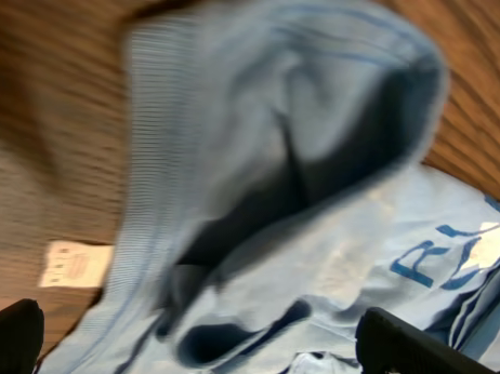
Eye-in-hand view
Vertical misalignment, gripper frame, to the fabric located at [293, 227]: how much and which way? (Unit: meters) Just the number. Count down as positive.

-0.014

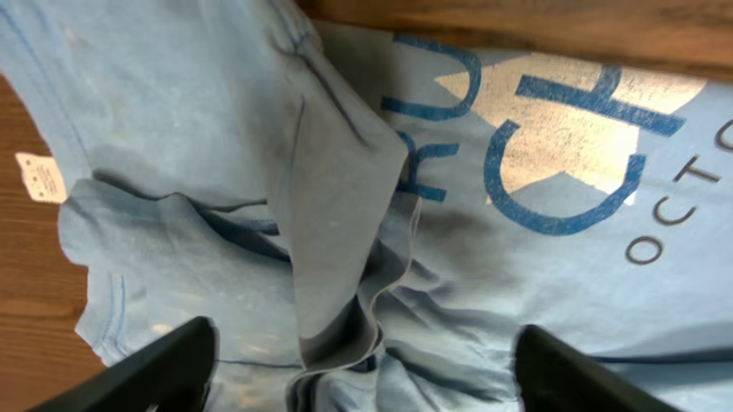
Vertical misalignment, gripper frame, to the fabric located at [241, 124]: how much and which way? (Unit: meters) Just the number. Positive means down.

-0.038

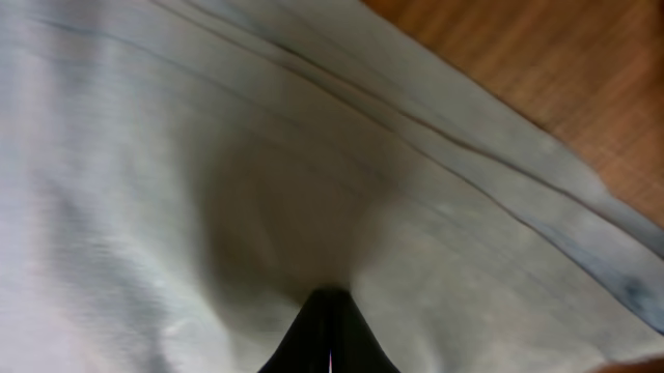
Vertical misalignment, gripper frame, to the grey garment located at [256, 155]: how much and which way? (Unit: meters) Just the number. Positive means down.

-0.043

